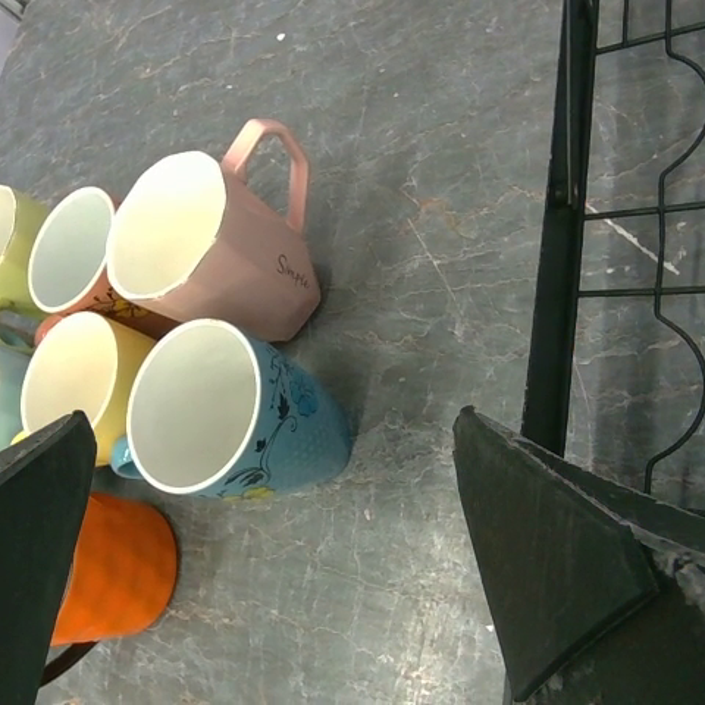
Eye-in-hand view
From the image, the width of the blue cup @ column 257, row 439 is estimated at 0.070 m.
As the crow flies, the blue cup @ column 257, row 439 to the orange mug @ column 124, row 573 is 0.150 m.
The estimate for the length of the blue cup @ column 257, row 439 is 0.119 m.
